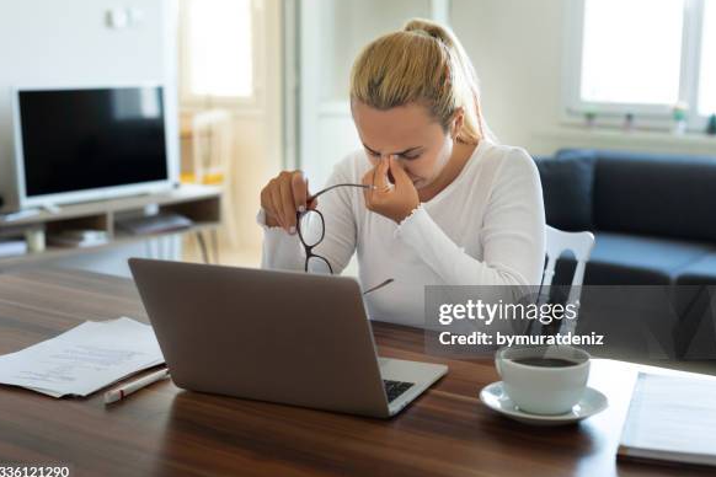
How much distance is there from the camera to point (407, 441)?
3.47ft

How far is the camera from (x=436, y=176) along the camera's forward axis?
1732mm

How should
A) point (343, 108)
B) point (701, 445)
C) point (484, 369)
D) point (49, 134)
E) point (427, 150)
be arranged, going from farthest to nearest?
point (343, 108) → point (49, 134) → point (427, 150) → point (484, 369) → point (701, 445)

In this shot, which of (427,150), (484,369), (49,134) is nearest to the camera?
(484,369)

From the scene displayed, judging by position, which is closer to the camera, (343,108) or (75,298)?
(75,298)

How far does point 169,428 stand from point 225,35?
4.96 metres

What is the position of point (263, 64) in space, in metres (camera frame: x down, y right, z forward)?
(-1.08, -0.59, 5.60)

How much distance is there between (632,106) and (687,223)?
0.81 metres

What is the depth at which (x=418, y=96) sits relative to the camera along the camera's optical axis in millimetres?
1567

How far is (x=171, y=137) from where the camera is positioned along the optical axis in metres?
4.15

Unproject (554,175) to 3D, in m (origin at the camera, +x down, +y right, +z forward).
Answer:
(-0.28, 0.87, 3.97)

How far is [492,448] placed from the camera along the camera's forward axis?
104 cm

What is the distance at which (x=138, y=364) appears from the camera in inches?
53.1

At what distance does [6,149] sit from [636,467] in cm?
334

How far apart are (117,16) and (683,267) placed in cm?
263

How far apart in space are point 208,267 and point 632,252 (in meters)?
2.79

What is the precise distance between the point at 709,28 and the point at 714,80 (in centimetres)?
24

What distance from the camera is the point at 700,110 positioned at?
4303 millimetres

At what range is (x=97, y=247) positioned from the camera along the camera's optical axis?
374 centimetres

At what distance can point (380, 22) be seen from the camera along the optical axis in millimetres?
4633

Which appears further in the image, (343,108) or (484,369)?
(343,108)

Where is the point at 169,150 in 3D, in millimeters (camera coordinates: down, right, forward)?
(-404, -868, 4136)
